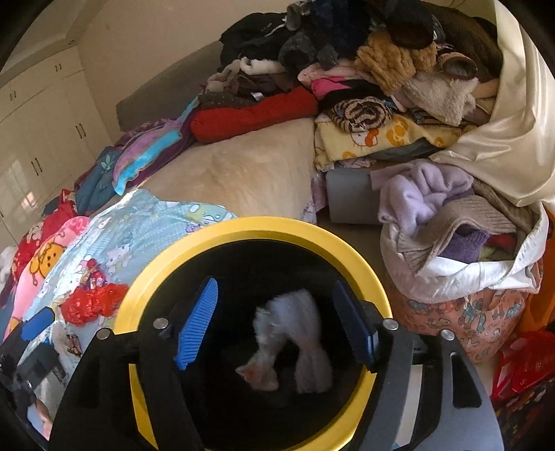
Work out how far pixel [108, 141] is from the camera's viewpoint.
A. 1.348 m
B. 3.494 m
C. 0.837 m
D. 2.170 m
D.
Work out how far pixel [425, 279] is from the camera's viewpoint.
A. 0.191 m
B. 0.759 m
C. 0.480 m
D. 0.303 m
D.
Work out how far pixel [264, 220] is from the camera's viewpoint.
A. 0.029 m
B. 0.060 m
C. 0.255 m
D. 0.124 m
C.
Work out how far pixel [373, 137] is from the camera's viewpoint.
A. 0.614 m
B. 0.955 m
A.
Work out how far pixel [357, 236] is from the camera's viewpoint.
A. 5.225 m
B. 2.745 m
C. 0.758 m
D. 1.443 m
C.
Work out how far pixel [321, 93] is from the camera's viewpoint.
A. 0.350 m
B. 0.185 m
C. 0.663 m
C.
